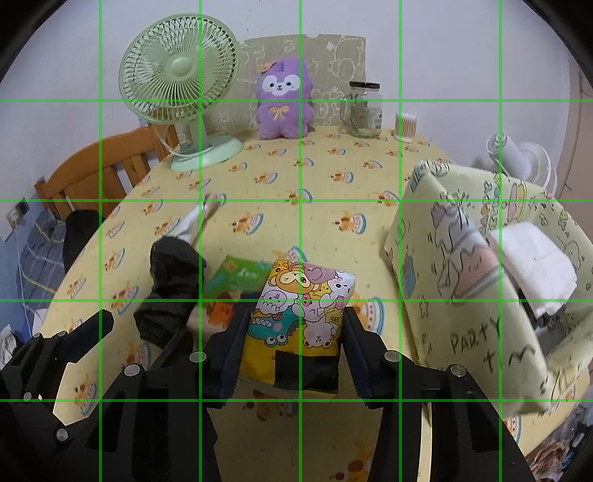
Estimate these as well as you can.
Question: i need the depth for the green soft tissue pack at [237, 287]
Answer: 0.161 meters.

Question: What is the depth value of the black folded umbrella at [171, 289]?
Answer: 0.160 meters.

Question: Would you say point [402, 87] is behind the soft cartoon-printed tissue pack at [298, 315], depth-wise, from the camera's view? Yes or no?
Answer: Yes.

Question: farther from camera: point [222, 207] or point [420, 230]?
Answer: Point [222, 207].

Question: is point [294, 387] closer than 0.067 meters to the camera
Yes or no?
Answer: No.

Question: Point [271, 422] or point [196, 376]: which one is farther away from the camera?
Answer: Point [271, 422].

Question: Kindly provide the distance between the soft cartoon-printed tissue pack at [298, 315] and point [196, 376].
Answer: 0.058 meters.

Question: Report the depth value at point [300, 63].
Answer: 0.411 meters.

